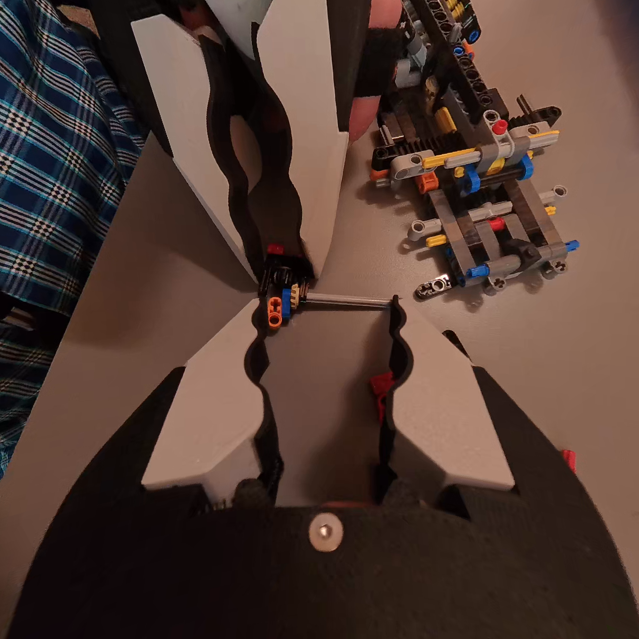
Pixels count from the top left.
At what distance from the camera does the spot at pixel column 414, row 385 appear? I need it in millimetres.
It's about 83 millimetres away.

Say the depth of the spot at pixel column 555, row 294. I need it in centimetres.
Around 14.8 centimetres.

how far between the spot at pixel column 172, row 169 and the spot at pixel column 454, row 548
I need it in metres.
Roughly 0.218 metres.

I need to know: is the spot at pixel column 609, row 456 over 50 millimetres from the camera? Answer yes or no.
yes

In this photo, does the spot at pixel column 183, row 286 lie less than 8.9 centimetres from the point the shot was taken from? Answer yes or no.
no

